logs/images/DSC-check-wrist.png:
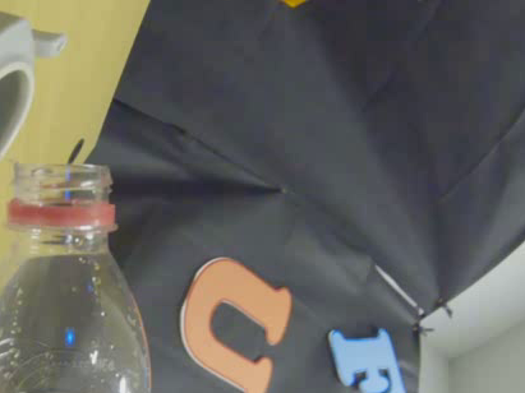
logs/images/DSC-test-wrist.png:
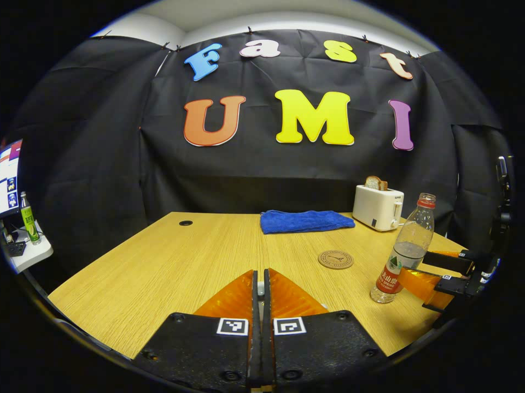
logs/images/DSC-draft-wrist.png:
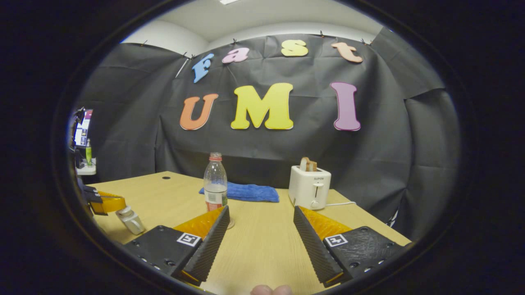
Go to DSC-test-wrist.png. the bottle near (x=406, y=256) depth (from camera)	0.168 m.
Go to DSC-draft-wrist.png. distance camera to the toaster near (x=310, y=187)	0.420 m.
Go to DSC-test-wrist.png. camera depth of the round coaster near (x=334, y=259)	0.369 m.
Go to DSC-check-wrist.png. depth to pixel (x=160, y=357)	0.759 m.
